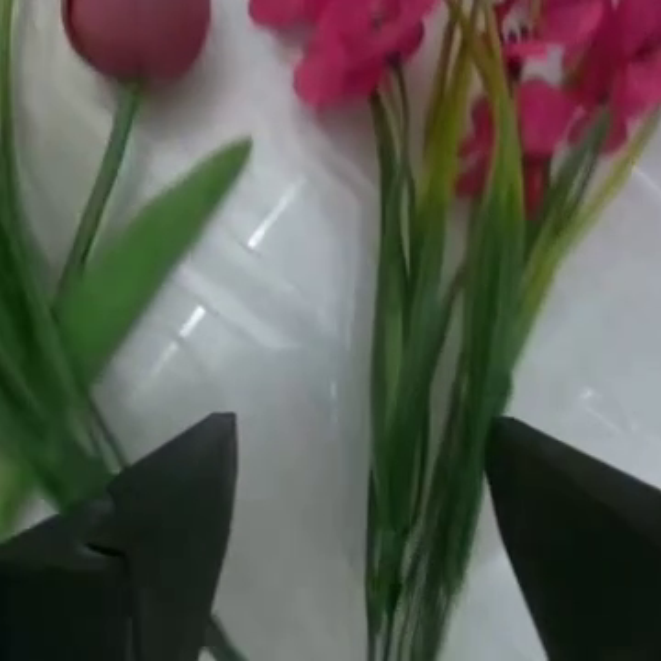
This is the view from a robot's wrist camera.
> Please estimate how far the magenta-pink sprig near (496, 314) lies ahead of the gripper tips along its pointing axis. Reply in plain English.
Still 1.9 centimetres.
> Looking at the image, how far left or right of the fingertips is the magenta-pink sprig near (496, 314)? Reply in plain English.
For the magenta-pink sprig near (496, 314): 2.7 centimetres right.
